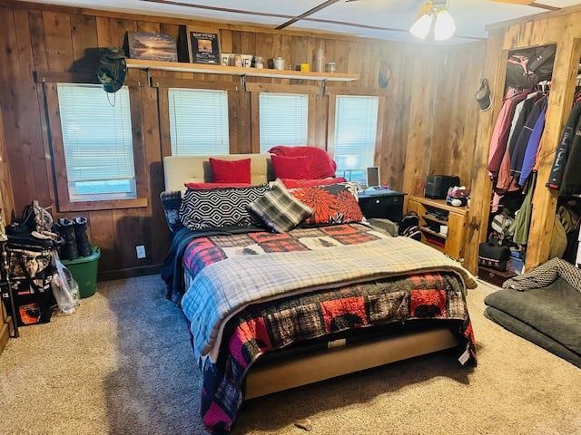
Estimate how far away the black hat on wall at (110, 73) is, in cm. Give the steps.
Opposite edges: (115, 48), (108, 93)
True span ≈ 36.3 cm
Span in pixels = sqrt((115 - 108)^2 + (93 - 48)^2) = 46 px
Focal length ≈ 410 px
Depth = focal length * true span / span in pixels = 410 * 36.3 / 46 = 323.5 cm
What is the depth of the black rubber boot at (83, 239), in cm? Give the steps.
Opposite edges: (79, 217), (85, 256)
True span ≈ 33.6 cm
Span in pixels = sqrt((85 - 79)^2 + (256 - 217)^2) = 39 px
Depth = focal length * true span / span in pixels = 410 * 33.6 / 39 = 353.2 cm
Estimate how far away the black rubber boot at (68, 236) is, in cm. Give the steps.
Opposite edges: (64, 217), (70, 260)
True span ≈ 34.8 cm
Span in pixels = sqrt((70 - 64)^2 + (260 - 217)^2) = 43 px
Depth = focal length * true span / span in pixels = 410 * 34.8 / 43 = 331.8 cm
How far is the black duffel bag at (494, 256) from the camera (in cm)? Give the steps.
Opposite edges: (478, 252), (509, 258)
True span ≈ 29.2 cm
Span in pixels = sqrt((509 - 478)^2 + (258 - 252)^2) = 32 px
Depth = focal length * true span / span in pixels = 410 * 29.2 / 32 = 374.1 cm
